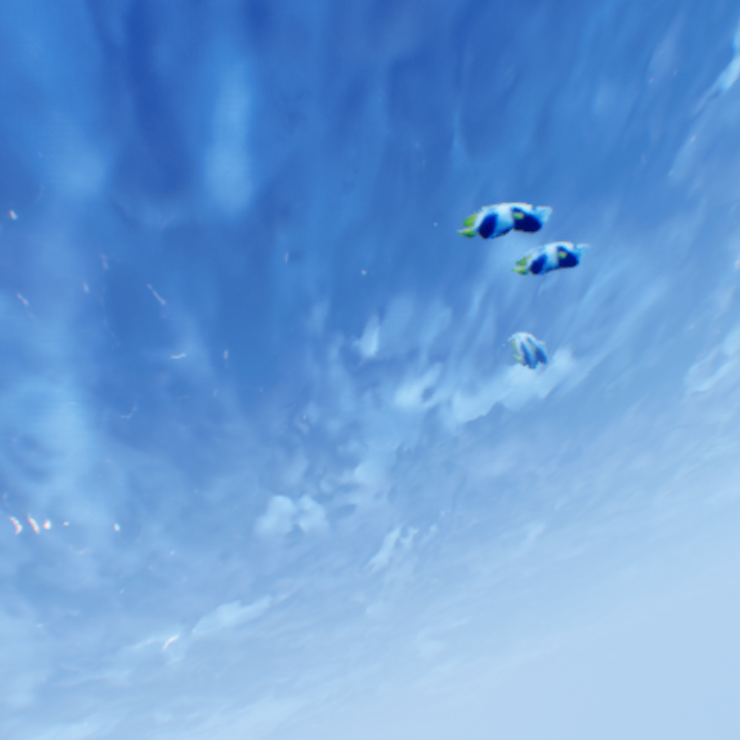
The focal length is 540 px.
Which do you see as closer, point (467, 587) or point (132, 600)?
point (132, 600)

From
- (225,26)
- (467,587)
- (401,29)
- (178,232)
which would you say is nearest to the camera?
(225,26)

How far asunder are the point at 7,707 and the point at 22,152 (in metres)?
21.4

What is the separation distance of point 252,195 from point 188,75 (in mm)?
2019

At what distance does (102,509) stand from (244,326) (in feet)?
21.4

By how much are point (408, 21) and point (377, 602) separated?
972 inches

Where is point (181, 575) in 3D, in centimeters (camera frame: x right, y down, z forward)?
(-621, 676, 1712)

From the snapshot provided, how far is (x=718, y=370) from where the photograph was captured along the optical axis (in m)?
22.1

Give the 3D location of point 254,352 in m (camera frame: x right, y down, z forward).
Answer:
(-2.53, -0.36, 11.64)

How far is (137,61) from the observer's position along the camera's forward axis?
725cm

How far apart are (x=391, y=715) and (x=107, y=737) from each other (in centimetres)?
3507

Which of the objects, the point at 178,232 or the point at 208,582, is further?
the point at 208,582

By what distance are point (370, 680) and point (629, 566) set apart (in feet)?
73.2

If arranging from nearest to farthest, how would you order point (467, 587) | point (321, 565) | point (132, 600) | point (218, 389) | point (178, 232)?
point (178, 232) < point (218, 389) < point (132, 600) < point (321, 565) < point (467, 587)

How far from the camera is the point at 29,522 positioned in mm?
12547

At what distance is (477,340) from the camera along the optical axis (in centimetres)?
1449

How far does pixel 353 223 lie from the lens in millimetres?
10396

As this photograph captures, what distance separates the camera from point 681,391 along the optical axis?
72.7 feet

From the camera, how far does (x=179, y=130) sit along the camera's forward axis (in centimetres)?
803

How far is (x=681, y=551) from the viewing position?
47.1 m

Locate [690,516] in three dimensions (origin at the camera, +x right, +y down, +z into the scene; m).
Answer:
(22.38, 10.38, 38.62)

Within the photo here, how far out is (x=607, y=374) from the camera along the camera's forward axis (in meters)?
18.7

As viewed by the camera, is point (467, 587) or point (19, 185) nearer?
point (19, 185)
